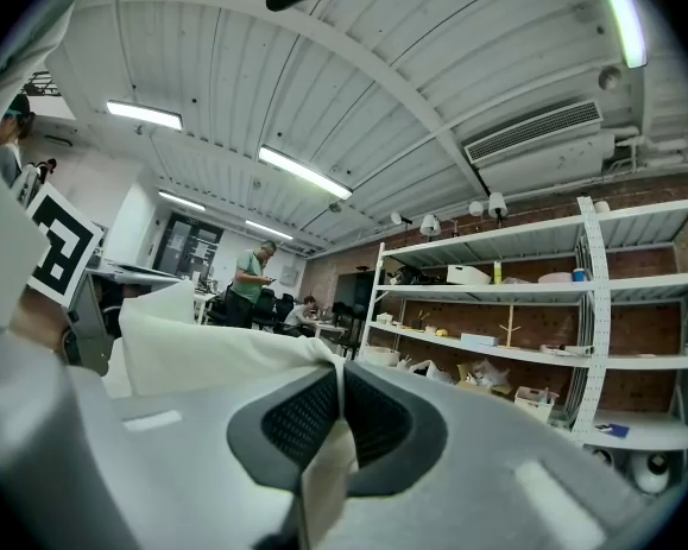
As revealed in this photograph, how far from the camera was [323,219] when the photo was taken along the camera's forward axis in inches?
146.26

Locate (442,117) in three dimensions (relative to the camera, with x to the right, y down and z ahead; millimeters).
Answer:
(891, -1421, 1177)

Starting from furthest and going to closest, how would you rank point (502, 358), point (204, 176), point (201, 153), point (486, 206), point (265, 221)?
point (265, 221) > point (204, 176) > point (201, 153) > point (486, 206) > point (502, 358)

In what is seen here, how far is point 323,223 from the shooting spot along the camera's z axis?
3957mm

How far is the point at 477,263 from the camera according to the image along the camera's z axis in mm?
1675

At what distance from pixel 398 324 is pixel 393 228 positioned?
5.516ft

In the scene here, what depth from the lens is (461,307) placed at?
5.719 ft

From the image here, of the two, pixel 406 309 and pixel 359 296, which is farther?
pixel 359 296

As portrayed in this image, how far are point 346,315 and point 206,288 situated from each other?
274.6 centimetres

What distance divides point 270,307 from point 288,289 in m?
2.003

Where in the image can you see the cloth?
[203, 341]

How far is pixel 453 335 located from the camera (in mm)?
1727

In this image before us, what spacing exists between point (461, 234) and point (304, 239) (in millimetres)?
3649

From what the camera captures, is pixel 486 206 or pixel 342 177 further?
pixel 342 177

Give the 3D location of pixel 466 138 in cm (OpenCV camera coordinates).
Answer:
(119.8, -133.2, 129.4)

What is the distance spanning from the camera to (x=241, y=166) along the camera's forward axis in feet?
7.103

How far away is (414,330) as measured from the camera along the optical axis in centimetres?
152.7

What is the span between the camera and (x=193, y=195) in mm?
3137
